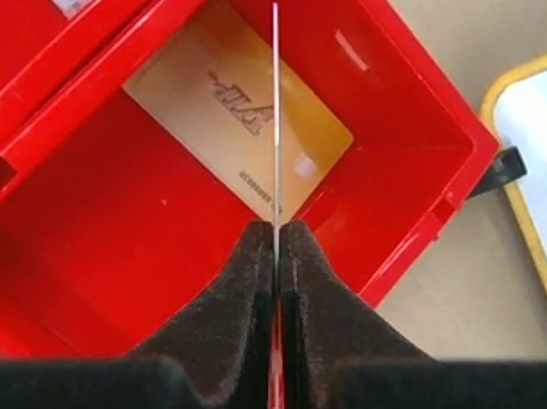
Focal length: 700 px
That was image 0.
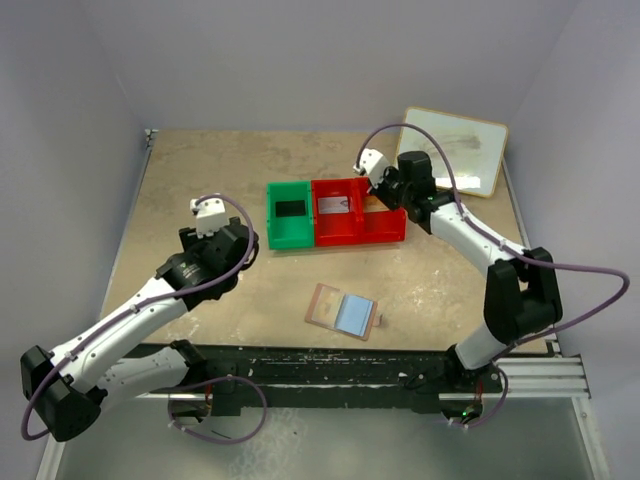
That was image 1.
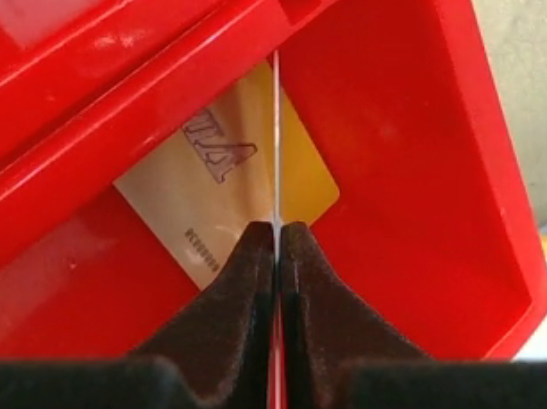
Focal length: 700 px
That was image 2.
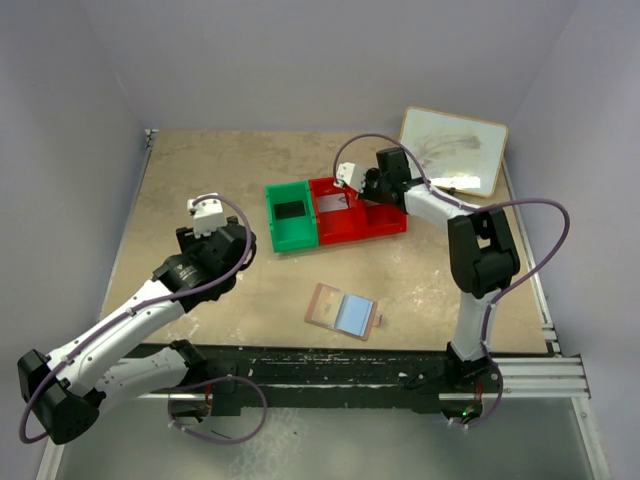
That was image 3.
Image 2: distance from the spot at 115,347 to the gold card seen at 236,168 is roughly 0.059 m
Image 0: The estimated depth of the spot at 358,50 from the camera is 0.248 m.
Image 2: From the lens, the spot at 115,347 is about 0.196 m away.
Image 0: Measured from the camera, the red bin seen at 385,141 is 0.289 m away.
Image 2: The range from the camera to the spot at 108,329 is 0.195 m.
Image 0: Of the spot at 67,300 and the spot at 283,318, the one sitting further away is the spot at 67,300.
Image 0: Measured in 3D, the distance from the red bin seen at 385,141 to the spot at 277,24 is 0.066 m.
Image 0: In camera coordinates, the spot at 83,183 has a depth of 0.265 m.
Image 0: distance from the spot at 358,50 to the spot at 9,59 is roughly 0.126 m
